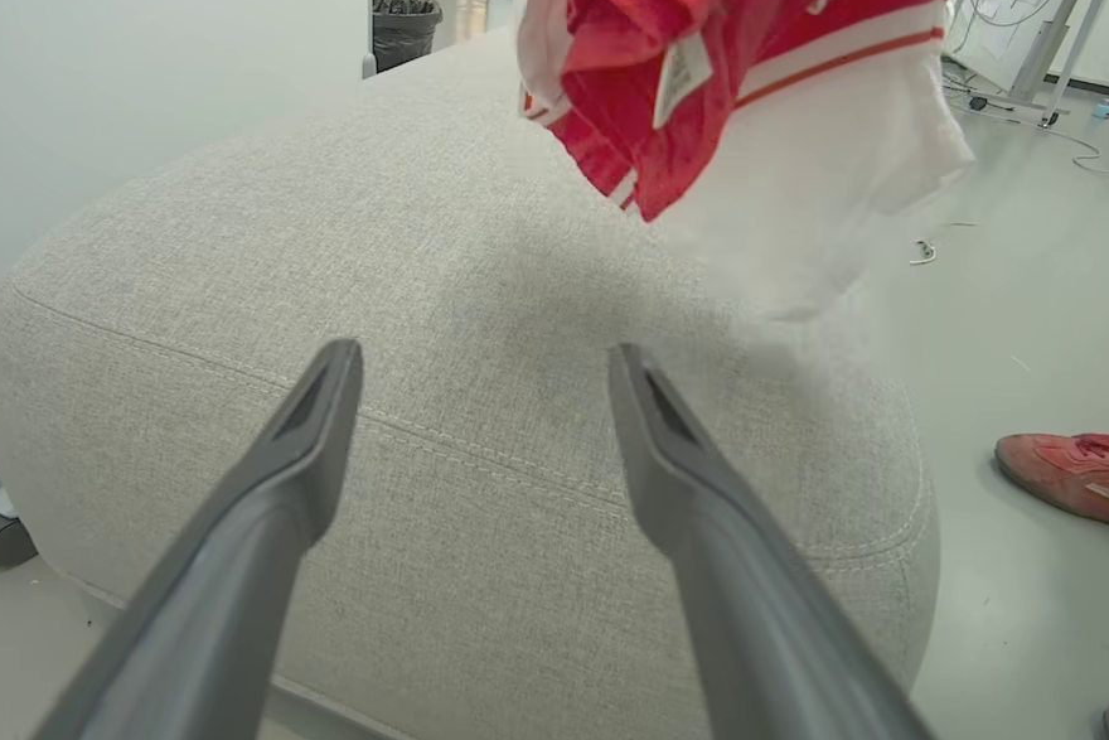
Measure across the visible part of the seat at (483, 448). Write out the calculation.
True size: about 34.0 cm
Opposite edges: (287, 687), (657, 239)
Size in the image = sqrt((657 - 287)^2 + (687 - 239)^2) = 581 px
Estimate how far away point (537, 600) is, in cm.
25.9
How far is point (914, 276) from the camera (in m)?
1.142
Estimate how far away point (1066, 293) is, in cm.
116.1
